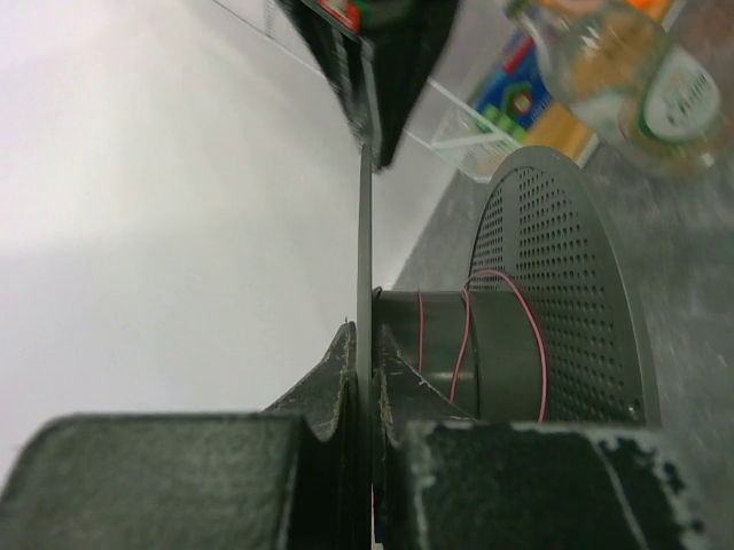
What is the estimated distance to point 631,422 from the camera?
10.6 centimetres

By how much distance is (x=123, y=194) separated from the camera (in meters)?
0.61

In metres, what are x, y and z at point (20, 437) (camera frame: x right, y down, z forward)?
(-0.494, 0.225, 0.620)

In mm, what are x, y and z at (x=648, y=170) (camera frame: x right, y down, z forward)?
(193, -75, 314)

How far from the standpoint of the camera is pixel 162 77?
1.984 ft

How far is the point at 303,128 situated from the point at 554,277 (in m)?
0.58

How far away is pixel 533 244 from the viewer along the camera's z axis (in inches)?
6.51

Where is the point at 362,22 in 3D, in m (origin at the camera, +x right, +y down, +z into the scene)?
(-0.004, -0.088, 0.155)

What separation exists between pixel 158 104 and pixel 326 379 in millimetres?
642

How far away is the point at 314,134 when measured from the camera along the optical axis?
0.67m

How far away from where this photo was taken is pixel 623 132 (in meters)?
0.28

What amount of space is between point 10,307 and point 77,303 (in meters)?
0.08

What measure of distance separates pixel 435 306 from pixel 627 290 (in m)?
0.08

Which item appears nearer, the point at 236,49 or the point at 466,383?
the point at 466,383

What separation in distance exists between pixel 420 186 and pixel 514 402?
593 millimetres

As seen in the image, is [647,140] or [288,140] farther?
[288,140]

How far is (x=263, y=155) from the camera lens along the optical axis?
2.139 feet

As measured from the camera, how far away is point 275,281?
26.80 inches

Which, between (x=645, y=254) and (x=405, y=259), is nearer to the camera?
(x=645, y=254)

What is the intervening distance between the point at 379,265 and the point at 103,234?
39.5 centimetres

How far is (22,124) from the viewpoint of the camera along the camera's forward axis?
22.49 inches

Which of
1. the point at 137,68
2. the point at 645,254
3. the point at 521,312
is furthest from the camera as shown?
the point at 137,68

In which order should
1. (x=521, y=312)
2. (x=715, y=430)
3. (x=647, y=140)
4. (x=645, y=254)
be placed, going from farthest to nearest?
(x=645, y=254)
(x=647, y=140)
(x=715, y=430)
(x=521, y=312)
